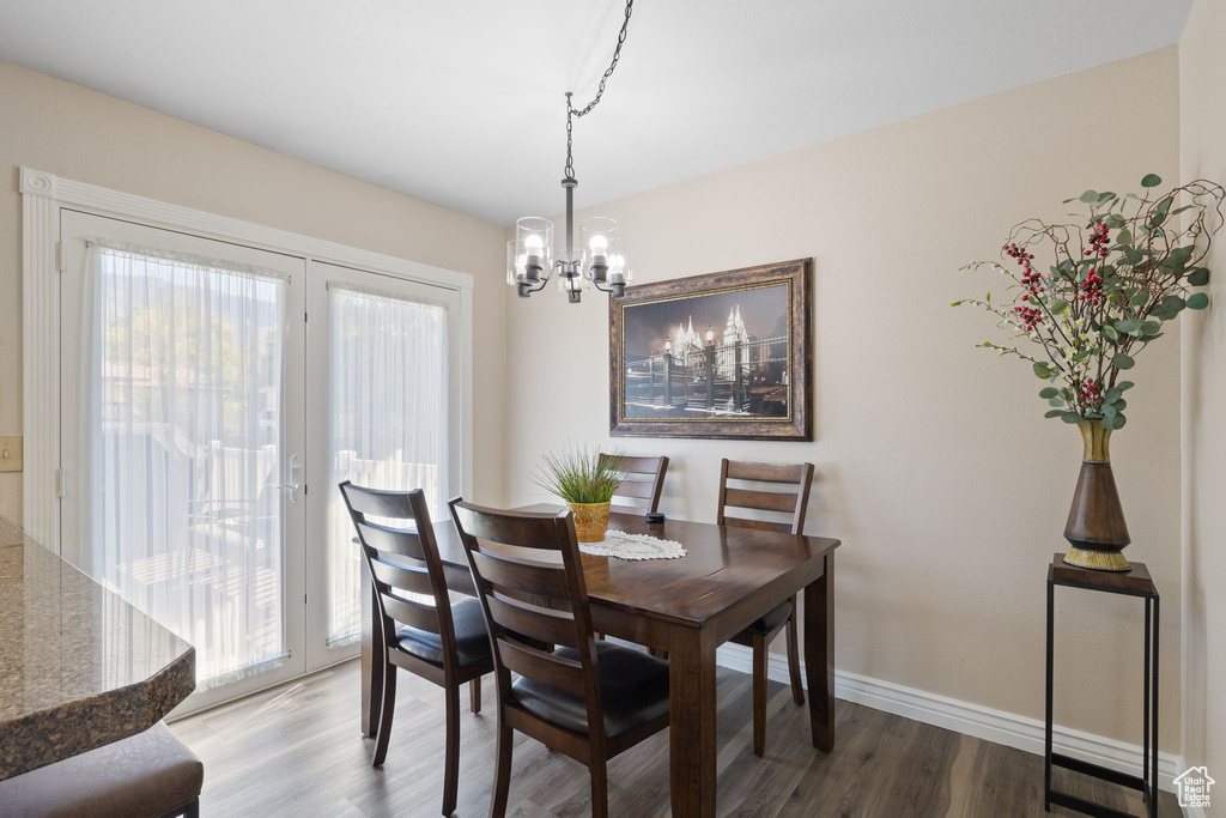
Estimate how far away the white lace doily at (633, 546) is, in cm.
222.3
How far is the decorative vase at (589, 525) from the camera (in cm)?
230.5
